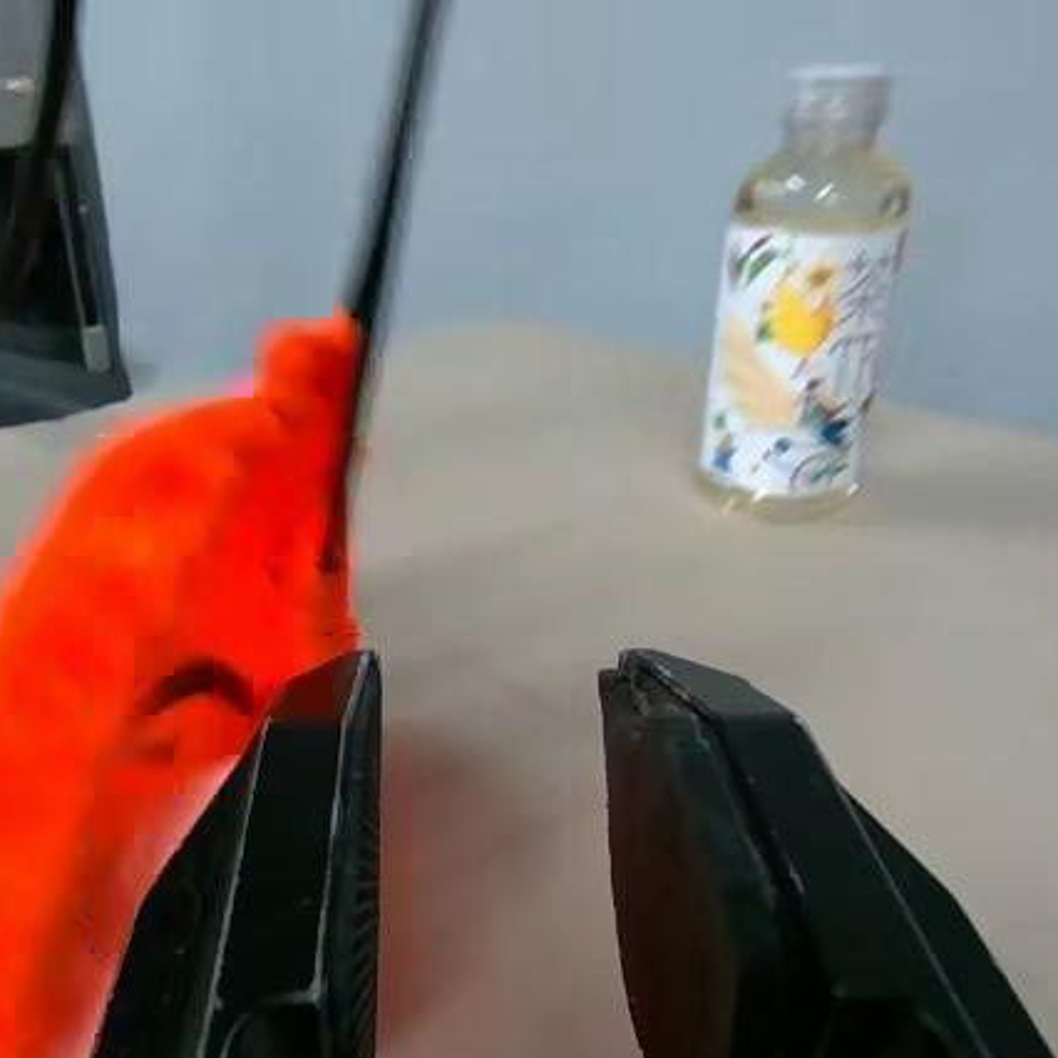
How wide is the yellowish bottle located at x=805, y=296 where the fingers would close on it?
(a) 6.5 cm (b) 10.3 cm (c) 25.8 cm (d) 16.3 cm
(a)
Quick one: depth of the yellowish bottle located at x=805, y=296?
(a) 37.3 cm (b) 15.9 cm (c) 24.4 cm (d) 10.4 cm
(a)
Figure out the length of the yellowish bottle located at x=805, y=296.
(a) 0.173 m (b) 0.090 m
(a)
